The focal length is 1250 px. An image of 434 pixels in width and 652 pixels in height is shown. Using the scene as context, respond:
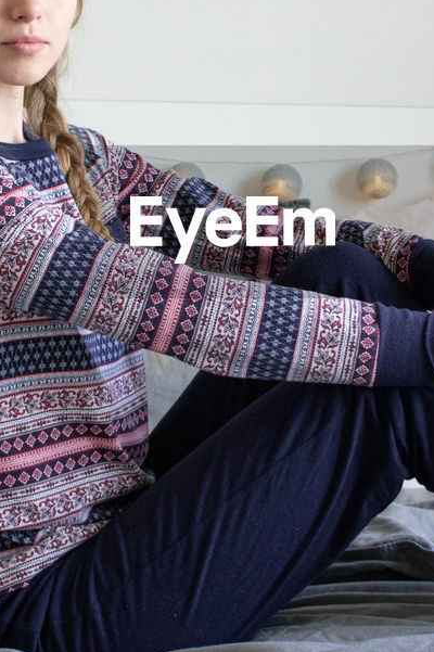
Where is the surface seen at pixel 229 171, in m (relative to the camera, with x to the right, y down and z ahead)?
(0.02, -0.30, 2.39)

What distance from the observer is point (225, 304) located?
3.43ft

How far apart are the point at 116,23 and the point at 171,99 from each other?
0.19 m

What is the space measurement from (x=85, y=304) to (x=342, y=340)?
8.5 inches

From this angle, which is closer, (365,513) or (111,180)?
(365,513)

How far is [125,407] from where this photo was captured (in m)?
1.20

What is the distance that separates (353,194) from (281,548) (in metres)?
1.38

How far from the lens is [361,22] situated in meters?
2.47

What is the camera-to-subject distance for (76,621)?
1115 mm

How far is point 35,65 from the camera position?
123 cm

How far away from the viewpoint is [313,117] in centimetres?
240

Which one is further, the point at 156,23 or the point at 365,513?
the point at 156,23

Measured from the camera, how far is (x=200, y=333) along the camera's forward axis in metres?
1.04

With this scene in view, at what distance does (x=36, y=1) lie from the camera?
3.96ft

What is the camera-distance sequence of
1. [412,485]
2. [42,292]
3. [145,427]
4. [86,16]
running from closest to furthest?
1. [42,292]
2. [145,427]
3. [412,485]
4. [86,16]

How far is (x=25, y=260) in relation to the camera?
104 cm

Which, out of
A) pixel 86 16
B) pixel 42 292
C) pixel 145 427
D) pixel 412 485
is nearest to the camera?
pixel 42 292

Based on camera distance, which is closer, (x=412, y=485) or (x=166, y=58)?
(x=412, y=485)

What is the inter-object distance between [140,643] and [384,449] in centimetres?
27

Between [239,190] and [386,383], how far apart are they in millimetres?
1391

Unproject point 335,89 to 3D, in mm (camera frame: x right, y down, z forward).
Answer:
(239, -475, 2477)

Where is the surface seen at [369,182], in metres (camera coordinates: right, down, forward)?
(0.29, -0.27, 2.35)

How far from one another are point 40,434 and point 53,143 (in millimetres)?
384
